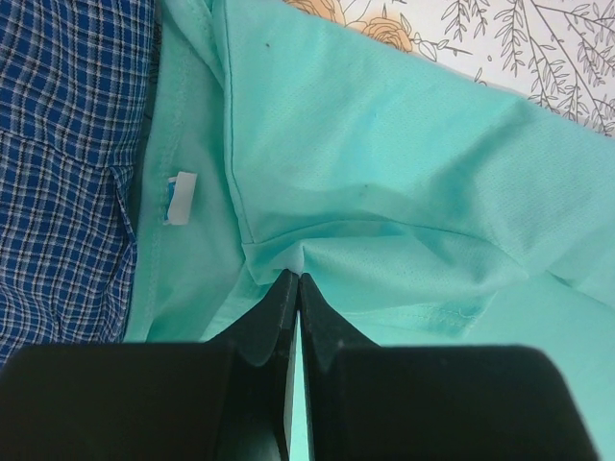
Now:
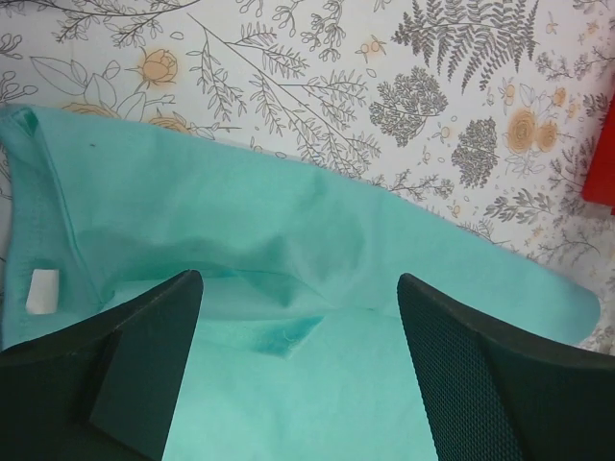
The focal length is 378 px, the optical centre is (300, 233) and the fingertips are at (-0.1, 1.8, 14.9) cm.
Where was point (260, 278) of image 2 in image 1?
[437, 238]
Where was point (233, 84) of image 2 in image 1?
out of view
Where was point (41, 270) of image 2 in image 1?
[184, 173]
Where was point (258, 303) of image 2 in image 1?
[434, 272]
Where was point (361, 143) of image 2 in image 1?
[611, 110]
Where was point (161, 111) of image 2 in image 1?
[388, 10]
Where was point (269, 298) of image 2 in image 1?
[448, 269]
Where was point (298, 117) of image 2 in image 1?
[544, 55]
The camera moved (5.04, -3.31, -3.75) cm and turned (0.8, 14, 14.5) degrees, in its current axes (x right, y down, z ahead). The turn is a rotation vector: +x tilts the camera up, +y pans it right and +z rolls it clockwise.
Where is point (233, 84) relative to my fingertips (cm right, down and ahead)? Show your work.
Match in image 1: out of view, so can't triangulate
Depth ~ 22.7 cm
Right of the camera = (x - centre x) * depth / focal length = (233 - 300) * 22.7 / 378 = -4.0 cm
Down from the camera = (y - centre y) * depth / focal length = (84 - 233) * 22.7 / 378 = -8.9 cm
Offset = (right, down, depth) - fingertips = (-4.0, -8.9, 22.7) - (-0.1, 1.8, 14.9) = (-3.9, -10.7, 7.8) cm
Would closing now pinch that exact spot? no
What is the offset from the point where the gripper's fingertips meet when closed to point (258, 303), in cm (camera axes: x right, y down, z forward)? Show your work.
Match in image 1: (434, 272)
Lens distortion: small
With the camera's turn undone = (434, 272) rotated by (-0.8, -14, -14.5) degrees = (343, 253)
Disparity in x = 343 - 258 = 85 px
Pixels from centre = 343 - 300 = 43 px
Depth = (focal length * move right - pixels from centre * move ahead) / disparity = (378 * 5.04 - 43 * (-3.75)) / 85 = (1905.12 - (-161.25)) / 85 = 2066.37 / 85 = 24.3 cm
Right of the camera = (x - centre x) * depth / focal length = (258 - 300) * 24.3 / 378 = -2.7 cm
Down from the camera = (y - centre y) * depth / focal length = (303 - 233) * 24.3 / 378 = 4.5 cm
Offset = (right, down, depth) - fingertips = (-2.7, 4.5, 24.3) - (-0.1, 1.8, 14.9) = (-2.6, 2.7, 9.4) cm
Would closing now pinch that exact spot? no
